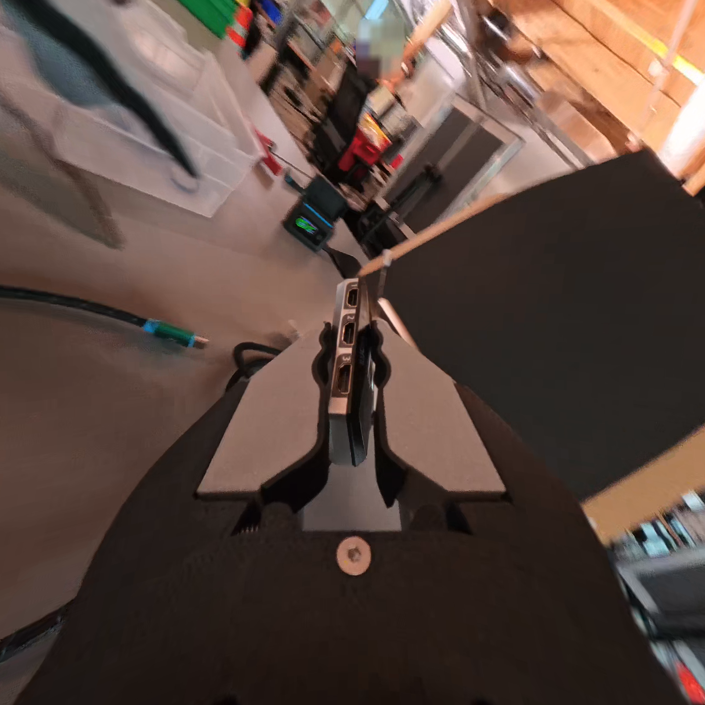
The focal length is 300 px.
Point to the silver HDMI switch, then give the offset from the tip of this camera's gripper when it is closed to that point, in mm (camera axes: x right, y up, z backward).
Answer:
(343,381), offset (-3, -26, 30)

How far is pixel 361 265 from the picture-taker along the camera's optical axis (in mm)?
661

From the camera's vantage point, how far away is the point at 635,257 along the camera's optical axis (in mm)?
331

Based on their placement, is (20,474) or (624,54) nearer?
(20,474)

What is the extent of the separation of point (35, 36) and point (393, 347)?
0.661ft

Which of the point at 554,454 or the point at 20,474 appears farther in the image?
the point at 554,454

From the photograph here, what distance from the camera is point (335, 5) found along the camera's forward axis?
15.955ft

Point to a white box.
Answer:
(176, 113)

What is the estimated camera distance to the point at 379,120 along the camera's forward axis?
430.7 cm

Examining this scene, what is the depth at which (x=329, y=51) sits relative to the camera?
479.9 cm

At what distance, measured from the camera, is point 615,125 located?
13.989 feet

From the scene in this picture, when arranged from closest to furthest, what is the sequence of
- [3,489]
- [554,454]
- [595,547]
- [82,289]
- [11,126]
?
1. [595,547]
2. [11,126]
3. [3,489]
4. [82,289]
5. [554,454]

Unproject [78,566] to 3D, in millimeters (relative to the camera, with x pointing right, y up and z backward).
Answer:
(-127, -99, -137)

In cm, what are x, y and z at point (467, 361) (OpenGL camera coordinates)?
(11.4, -0.9, -29.4)

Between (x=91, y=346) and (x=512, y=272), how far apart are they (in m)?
0.370

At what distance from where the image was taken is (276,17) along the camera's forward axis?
3.231 meters

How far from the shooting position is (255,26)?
313.5 centimetres

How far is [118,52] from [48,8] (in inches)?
0.83

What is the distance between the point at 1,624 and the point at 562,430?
0.368 metres
